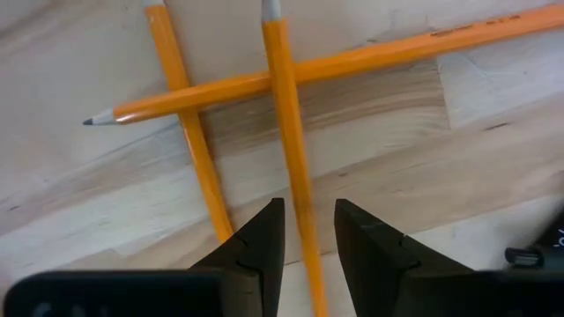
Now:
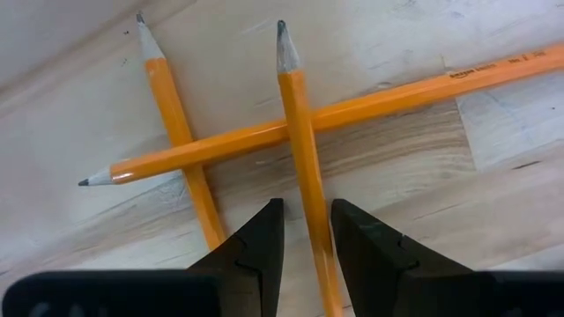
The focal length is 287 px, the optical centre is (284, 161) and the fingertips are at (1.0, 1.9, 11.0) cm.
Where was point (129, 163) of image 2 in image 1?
[130, 105]
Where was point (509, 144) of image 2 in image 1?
[483, 106]
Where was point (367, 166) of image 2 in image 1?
[351, 121]
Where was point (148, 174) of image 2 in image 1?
[148, 117]
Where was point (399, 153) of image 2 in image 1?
[381, 110]
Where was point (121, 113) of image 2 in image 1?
[123, 57]
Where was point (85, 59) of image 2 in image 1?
[89, 4]
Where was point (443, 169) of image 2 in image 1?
[421, 127]
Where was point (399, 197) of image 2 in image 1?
[379, 152]
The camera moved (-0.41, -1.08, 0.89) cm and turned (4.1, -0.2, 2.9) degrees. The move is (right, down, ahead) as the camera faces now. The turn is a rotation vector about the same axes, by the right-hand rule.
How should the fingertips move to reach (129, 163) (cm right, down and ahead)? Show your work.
Same point in image 1: (130, 105)
Lens distortion: small
Without the rotation = (130, 105) rotated by (-4.1, 0.2, -2.9) degrees = (131, 134)
Disparity in y = 134 − 163 = -29 px
Pixels from centre = 134 − 161 = -27 px
Depth = (focal length × move down − pixels from centre × move ahead) ÷ disparity = (287 × (-1.08) − (-27) × 0.89) ÷ (-29) = (-309.96 − (-24.03)) ÷ (-29) = -285.93 ÷ (-29) = 9.9 cm
Right of the camera = (x − centre x) × depth ÷ focal length = (129 − 284) × 9.9 ÷ 287 = -5.3 cm
Down from the camera = (y − centre y) × depth ÷ focal length = (163 − 161) × 9.9 ÷ 287 = 0.1 cm
From the fingertips = (right, down, depth) − fingertips = (-5.3, 0.1, 9.9) − (1.0, 1.9, 11.0) = (-6.3, -1.8, -1.1) cm
If I closed now, would that point be between the fingertips? no
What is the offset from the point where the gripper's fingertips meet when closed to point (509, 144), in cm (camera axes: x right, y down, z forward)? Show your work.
Same point in image 1: (483, 106)
Lens distortion: small
Without the rotation = (483, 106) rotated by (-4.1, 0.2, -2.9) degrees = (480, 117)
Disparity in x = 480 − 509 = -29 px
Pixels from centre = 480 − 284 = 196 px
Depth = (focal length × move right − pixels from centre × move ahead) ÷ disparity = (287 × (-0.41) − 196 × 0.89) ÷ (-29) = (-117.67 − 174.44) ÷ (-29) = -292.11 ÷ (-29) = 10.1 cm
Right of the camera ≈ 8.1 cm
Down from the camera ≈ -0.6 cm
From the fingertips = (right, down, depth) − fingertips = (8.1, -0.6, 10.1) − (1.0, 1.9, 11.0) = (7.1, -2.5, -0.9) cm
If I closed now, would that point be between the fingertips? no
